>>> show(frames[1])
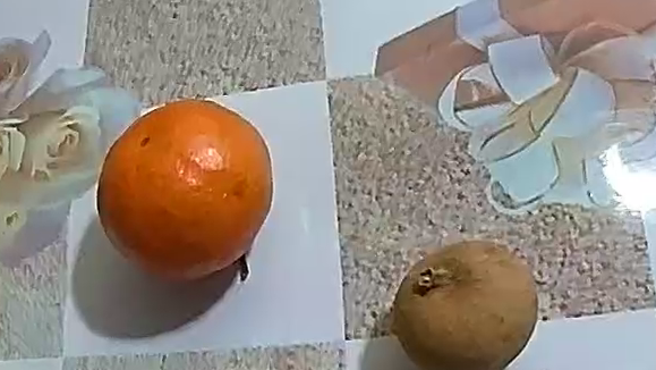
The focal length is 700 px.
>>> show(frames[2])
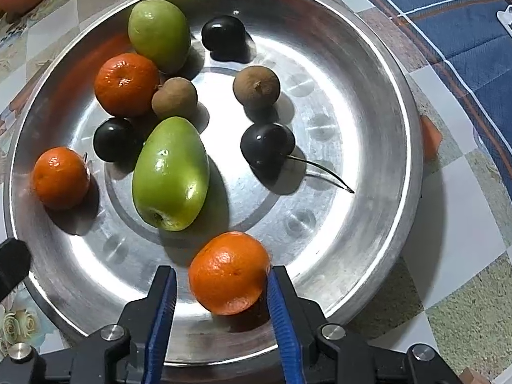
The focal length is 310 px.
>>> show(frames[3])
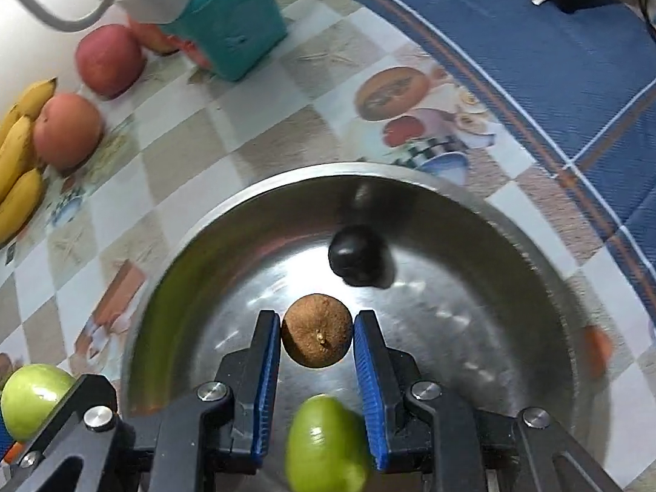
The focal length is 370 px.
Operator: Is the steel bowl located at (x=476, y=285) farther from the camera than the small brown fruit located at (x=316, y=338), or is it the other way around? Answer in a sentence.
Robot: Of the steel bowl located at (x=476, y=285) and the small brown fruit located at (x=316, y=338), the one with the larger depth is the steel bowl.
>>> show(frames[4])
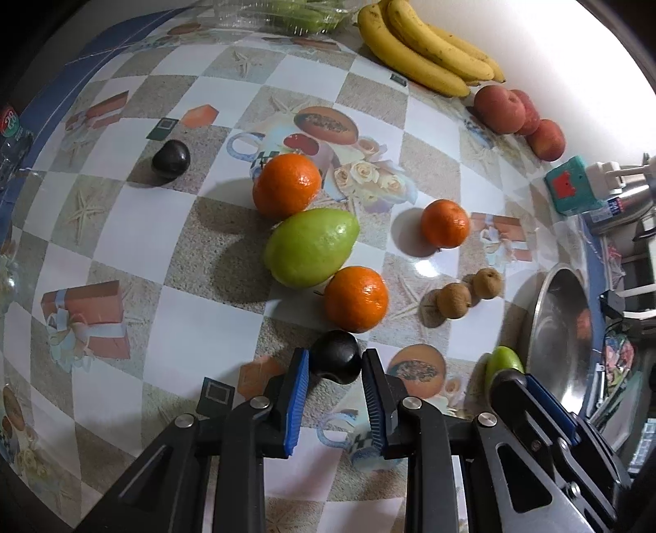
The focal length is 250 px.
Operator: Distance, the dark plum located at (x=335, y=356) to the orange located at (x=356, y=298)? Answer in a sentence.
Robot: distance from the dark plum located at (x=335, y=356) to the orange located at (x=356, y=298) is roughly 3.0 cm
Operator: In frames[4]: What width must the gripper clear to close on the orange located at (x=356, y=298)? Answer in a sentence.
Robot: The breadth of the orange located at (x=356, y=298) is about 3.5 cm.
